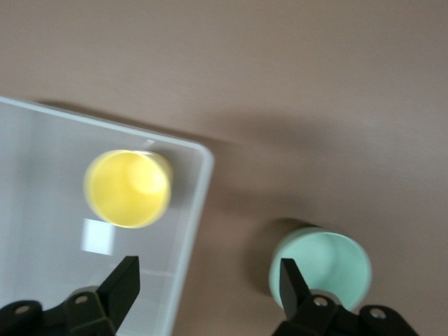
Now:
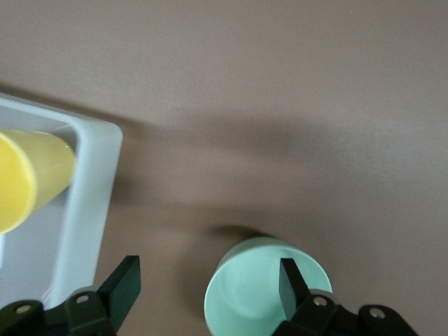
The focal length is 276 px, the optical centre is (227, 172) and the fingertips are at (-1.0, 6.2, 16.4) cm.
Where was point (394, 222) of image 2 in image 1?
[416, 214]
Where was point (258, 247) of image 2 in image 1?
[306, 235]
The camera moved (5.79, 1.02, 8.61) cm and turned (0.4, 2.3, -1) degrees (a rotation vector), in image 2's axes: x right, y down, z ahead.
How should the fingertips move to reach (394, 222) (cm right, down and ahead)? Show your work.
Same point in image 1: (416, 214)
Lens distortion: small
Without the rotation = (416, 214) rotated by (-0.4, -2.3, 1) degrees = (400, 218)
Parallax in x = 400 - 394 = 6 px, too small to triangulate
Estimated depth ~ 29.2 cm
Right of the camera ~ 17.9 cm
Down from the camera ~ 5.4 cm
Offset = (right, down, depth) - fingertips = (17.9, 5.4, 29.2) - (-1.0, 6.2, 16.4) = (18.9, -0.8, 12.8) cm
If I closed now, would that point be between the fingertips? no
